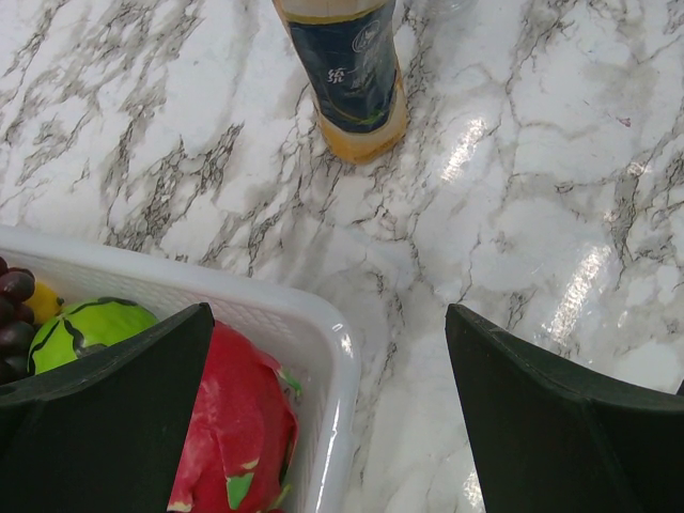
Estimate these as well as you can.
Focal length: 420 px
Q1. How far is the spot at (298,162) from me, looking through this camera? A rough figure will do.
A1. 34 centimetres.

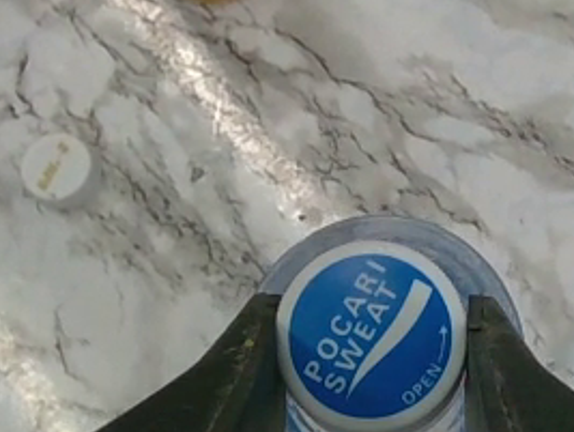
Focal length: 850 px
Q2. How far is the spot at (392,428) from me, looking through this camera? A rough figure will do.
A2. 13 centimetres.

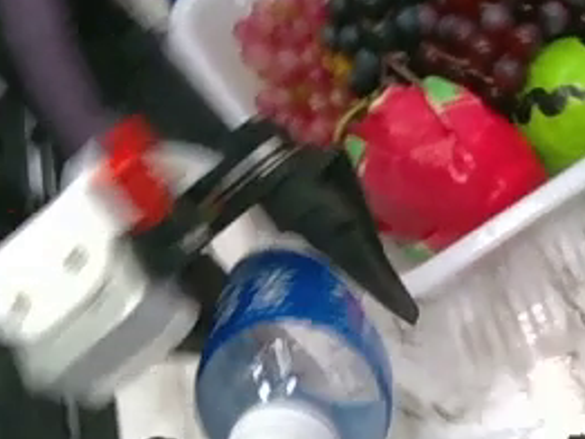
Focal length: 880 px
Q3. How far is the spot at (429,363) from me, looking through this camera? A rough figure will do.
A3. 52 centimetres.

